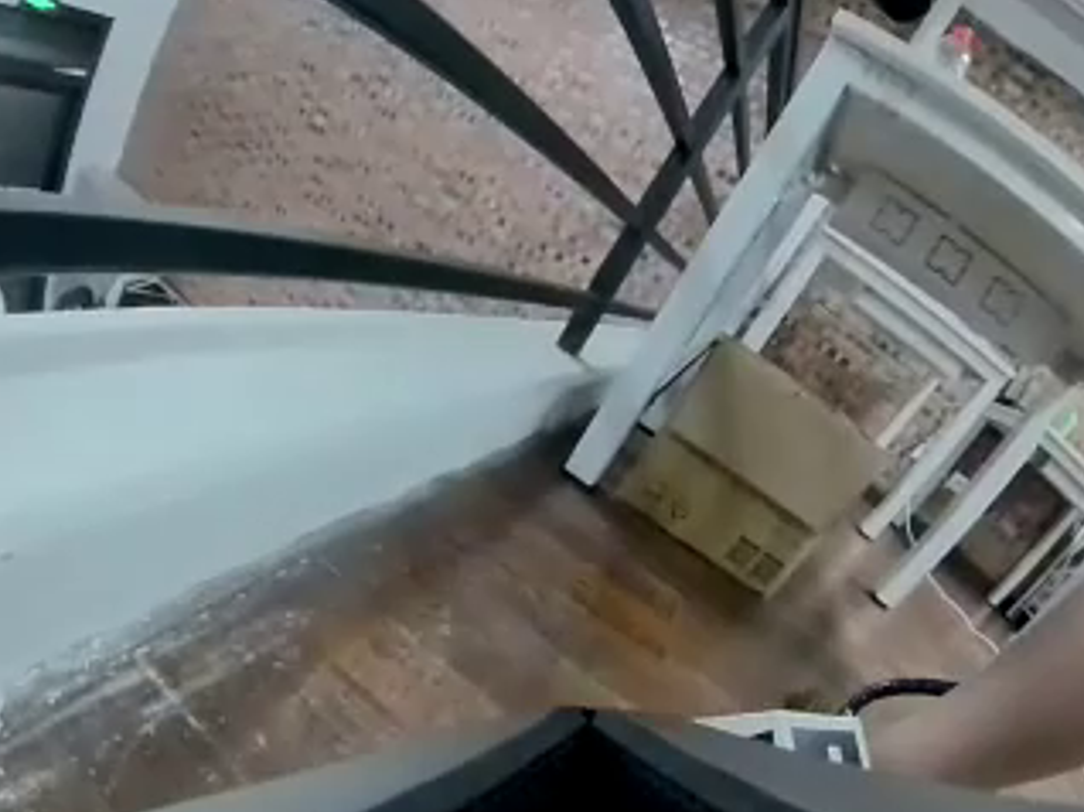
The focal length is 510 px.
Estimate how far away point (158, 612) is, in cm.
28.5
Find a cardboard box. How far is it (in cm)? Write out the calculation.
Location: (751, 465)
Edges: (670, 413), (829, 525)
Apparent size = sqrt((829 - 670)**2 + (525 - 413)**2) = 194 px
Real size ~ 28.3 cm
Distance = focal length * real size / apparent size = 510 * 28.3 / 194 = 74.4 cm
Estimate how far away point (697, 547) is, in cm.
79.9
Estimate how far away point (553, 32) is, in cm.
221.7
